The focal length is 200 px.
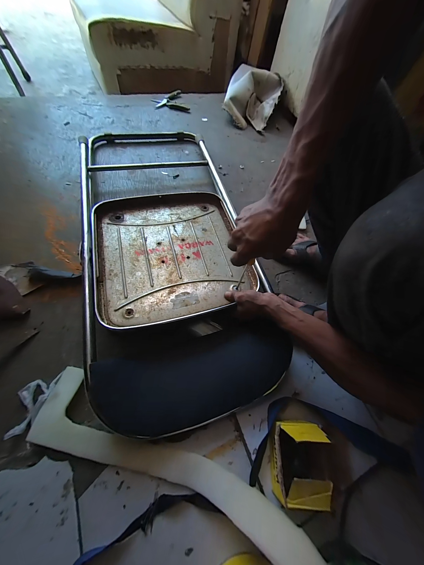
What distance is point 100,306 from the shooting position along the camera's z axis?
0.43 metres

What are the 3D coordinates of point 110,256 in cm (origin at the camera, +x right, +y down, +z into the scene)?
(-25.4, -6.4, 48.8)

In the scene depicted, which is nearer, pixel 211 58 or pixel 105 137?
pixel 105 137

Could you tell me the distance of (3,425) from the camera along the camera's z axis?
370 mm

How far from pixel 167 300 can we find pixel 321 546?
1.624 ft

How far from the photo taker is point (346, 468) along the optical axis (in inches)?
15.50

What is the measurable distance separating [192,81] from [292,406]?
150.7cm

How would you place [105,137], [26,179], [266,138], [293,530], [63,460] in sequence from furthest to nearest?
[266,138] > [105,137] > [26,179] > [63,460] > [293,530]

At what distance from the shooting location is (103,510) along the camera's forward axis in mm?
326

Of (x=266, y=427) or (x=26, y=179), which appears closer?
(x=266, y=427)

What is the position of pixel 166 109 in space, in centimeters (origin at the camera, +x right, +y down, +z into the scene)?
(-19.6, -75.2, 85.1)

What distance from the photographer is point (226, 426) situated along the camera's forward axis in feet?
1.33

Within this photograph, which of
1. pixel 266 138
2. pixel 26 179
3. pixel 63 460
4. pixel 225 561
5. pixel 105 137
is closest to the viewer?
pixel 225 561

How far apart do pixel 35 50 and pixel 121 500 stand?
210.0 cm

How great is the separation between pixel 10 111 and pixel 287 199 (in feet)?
3.57

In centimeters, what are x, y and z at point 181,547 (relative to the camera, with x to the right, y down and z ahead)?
(-5.0, 43.5, 32.1)

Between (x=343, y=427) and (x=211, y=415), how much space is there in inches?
11.42

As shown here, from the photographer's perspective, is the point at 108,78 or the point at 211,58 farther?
the point at 211,58

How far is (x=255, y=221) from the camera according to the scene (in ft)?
0.87

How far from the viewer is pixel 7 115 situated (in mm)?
703

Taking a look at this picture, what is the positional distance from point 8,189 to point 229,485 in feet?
3.04

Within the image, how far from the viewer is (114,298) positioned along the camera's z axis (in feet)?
1.44

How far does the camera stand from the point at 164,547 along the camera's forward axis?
31.9 cm
